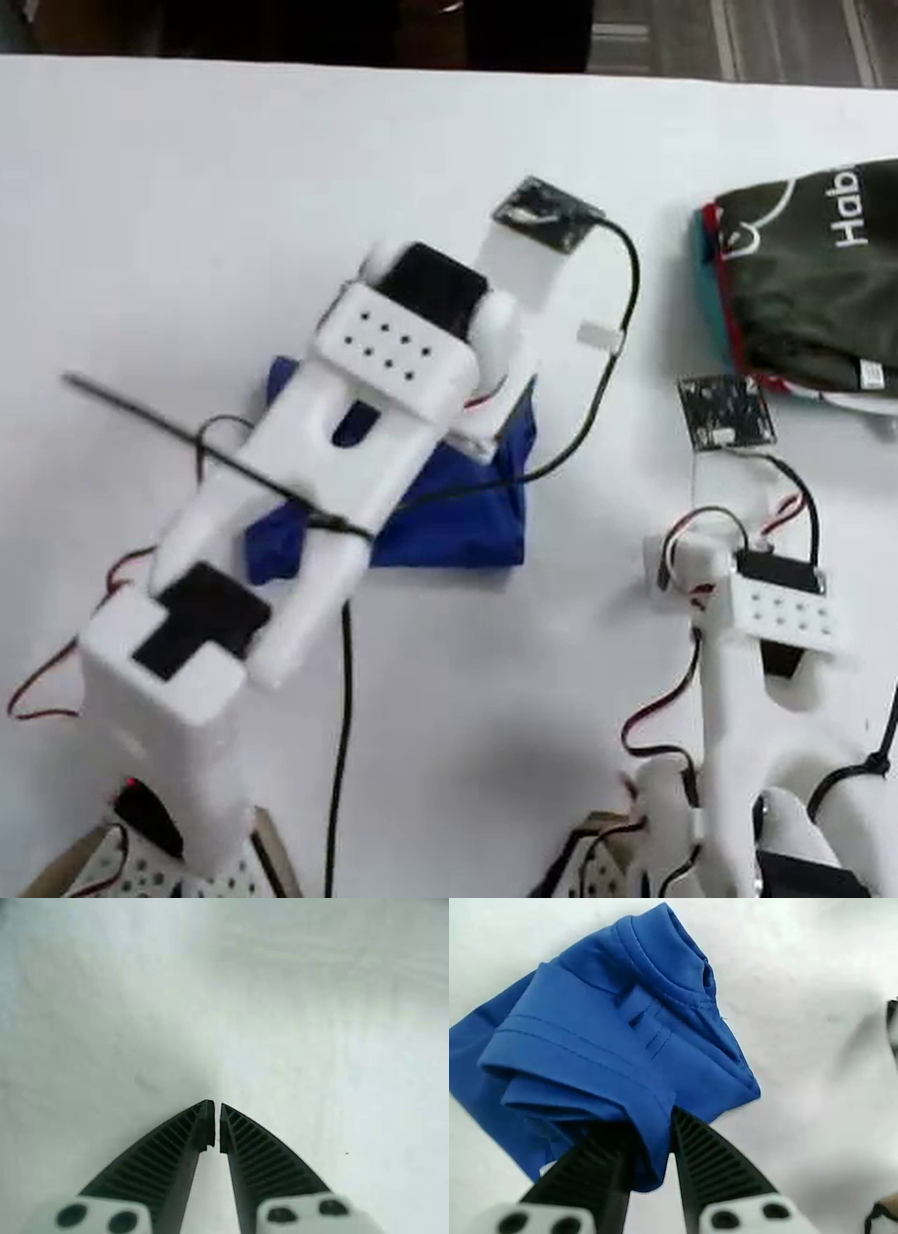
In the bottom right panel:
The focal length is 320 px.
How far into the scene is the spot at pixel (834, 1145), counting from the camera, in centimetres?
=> ~21.5 centimetres
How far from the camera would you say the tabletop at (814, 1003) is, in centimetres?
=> ~18.9 centimetres
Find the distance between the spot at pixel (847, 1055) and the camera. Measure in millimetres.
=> ~197 millimetres
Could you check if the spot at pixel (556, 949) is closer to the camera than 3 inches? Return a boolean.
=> False
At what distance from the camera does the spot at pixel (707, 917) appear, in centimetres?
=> ~17.6 centimetres
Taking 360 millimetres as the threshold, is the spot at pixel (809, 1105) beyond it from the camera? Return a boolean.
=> False
